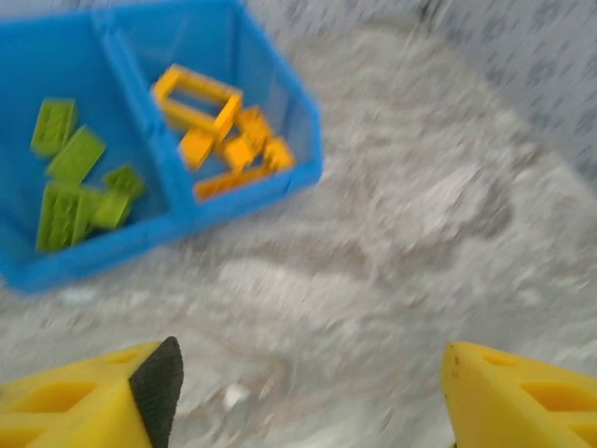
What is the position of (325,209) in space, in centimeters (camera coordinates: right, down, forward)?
(2.7, -1.8, 44.6)

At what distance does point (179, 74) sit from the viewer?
17.86 inches

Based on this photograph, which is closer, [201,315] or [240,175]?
[201,315]

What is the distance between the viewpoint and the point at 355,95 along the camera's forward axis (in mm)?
547

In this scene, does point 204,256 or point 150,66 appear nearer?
point 204,256

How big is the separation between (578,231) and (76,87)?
0.676 metres

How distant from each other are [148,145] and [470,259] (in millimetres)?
385

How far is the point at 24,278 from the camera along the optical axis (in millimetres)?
295

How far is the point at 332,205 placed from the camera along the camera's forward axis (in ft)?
1.480

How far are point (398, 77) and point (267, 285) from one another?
0.406m

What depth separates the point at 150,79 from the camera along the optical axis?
457 millimetres

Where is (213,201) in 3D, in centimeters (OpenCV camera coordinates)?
(-8.8, -2.3, 35.9)

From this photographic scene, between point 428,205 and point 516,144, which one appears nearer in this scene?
point 428,205

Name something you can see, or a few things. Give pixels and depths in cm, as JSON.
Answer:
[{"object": "orange legos", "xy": [247, 140], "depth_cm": 44.1}, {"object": "green legos", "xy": [70, 191], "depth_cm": 32.0}]

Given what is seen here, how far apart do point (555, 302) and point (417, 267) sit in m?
0.182

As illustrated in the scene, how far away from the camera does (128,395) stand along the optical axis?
0.226 ft

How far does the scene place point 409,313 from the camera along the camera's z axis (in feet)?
1.330

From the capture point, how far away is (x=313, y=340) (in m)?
0.373
